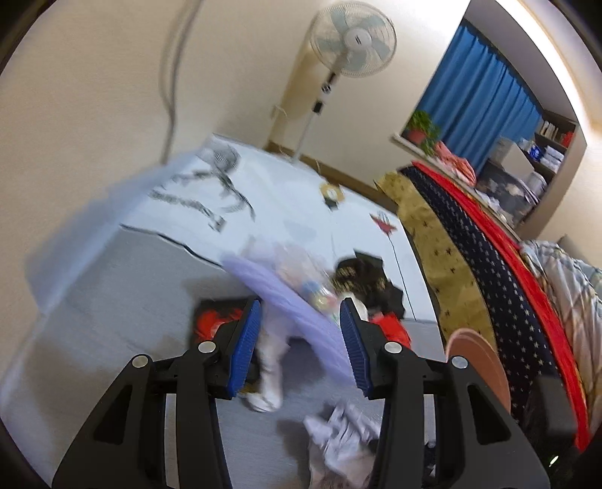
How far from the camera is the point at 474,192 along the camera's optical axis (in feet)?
4.88

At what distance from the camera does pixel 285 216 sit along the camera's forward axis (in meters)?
0.37

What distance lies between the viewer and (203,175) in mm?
361

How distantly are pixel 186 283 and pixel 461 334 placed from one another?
17.72 inches

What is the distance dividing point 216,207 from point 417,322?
335 mm

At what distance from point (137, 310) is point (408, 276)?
397mm

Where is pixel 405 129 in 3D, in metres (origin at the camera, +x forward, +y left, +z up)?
(1.530, -0.821, 0.913)

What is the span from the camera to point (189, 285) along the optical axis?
0.21 metres

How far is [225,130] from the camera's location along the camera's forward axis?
512 millimetres

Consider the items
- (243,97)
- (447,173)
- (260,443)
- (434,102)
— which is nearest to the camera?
(260,443)

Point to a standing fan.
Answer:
[356,40]

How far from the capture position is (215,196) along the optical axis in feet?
1.07

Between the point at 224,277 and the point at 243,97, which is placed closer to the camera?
the point at 224,277

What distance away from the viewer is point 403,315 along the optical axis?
0.905 feet

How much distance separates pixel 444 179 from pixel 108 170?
1131mm

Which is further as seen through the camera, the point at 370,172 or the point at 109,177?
the point at 370,172

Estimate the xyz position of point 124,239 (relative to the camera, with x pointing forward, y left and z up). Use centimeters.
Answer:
(20.6, 19.9, 0.8)

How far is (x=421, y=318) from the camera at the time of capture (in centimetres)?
30.6
